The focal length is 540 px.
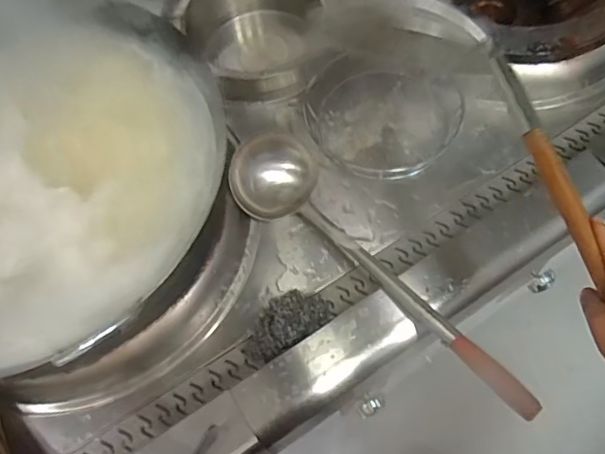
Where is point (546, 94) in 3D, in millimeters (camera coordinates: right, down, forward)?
(402, -218, 874)

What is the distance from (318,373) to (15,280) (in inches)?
14.26

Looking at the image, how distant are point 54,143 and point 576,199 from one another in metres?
0.63

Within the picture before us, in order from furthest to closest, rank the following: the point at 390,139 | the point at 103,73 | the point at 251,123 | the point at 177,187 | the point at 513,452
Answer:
1. the point at 513,452
2. the point at 251,123
3. the point at 390,139
4. the point at 103,73
5. the point at 177,187

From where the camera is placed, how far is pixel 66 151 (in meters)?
0.71

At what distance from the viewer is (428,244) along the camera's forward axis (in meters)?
0.78

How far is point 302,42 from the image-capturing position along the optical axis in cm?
105.0

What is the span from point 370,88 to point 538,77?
0.900ft

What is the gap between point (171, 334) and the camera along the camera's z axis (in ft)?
2.44

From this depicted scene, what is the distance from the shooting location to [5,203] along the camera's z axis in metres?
0.69

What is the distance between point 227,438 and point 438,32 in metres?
0.53

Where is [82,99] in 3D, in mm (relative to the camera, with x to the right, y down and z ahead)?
(-290, -169, 740)

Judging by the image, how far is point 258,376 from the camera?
2.240 ft

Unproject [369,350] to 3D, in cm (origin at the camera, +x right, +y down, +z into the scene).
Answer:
(8.6, 15.7, 68.9)

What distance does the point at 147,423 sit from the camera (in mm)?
720

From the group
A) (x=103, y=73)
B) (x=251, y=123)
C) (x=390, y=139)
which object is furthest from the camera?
(x=251, y=123)

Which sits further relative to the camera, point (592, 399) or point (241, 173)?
point (592, 399)

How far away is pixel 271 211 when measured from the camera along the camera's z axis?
0.81 metres

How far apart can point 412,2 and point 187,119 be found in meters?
0.31

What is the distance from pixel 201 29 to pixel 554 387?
3.927 feet

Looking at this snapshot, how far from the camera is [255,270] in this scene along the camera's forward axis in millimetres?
794

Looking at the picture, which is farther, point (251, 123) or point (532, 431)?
point (532, 431)

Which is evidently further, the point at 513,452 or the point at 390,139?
the point at 513,452
